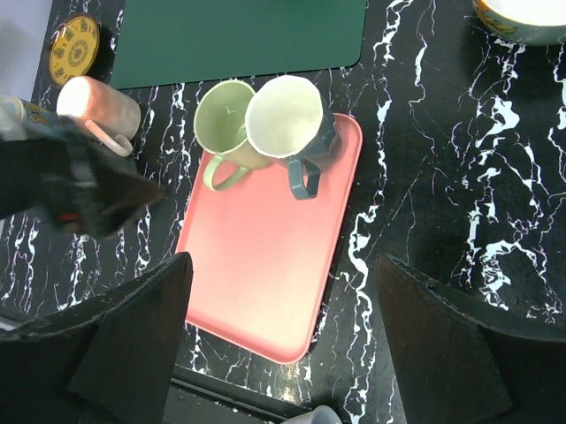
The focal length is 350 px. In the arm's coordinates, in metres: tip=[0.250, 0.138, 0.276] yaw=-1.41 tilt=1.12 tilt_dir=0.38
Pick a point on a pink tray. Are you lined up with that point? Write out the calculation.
Pink tray: pixel (260, 245)
Going straight down, the gripper lands at: (382, 275)
Offset right in the picture ≈ -0.150 m
Offset up in the picture ≈ 0.043 m
Picture right, in the arm's axes = (cos(yaw), sin(yaw)) = (cos(-1.41), sin(-1.41)) = (0.160, -0.987)
Picture up, in the arm's axes = (-sin(yaw), cos(yaw)) = (0.987, 0.160)
Move = offset right · picture right + offset up · picture up = -0.150 · (0.160, -0.987) + 0.043 · (0.987, 0.160) = (0.018, 0.155) m
New position = tip + move = (0.250, 0.138) + (0.018, 0.155) = (0.268, 0.293) m
Distance to move = √(0.018² + 0.155²) = 0.156 m
Lined up (within 0.02 m)? 0.156 ≥ 0.02, so no
